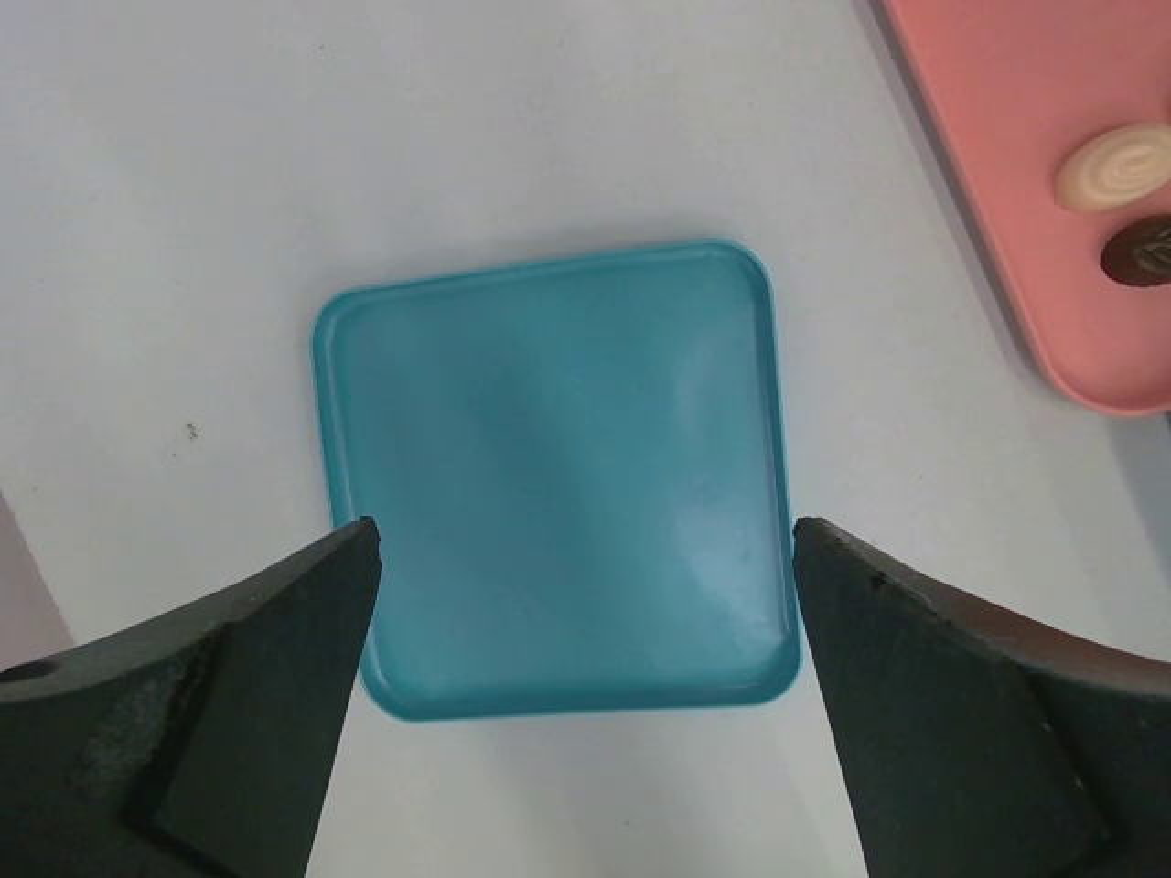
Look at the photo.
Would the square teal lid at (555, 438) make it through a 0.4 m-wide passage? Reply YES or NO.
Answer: YES
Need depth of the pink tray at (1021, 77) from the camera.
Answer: ~0.252 m
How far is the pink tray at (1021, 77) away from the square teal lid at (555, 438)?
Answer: ~0.215 m
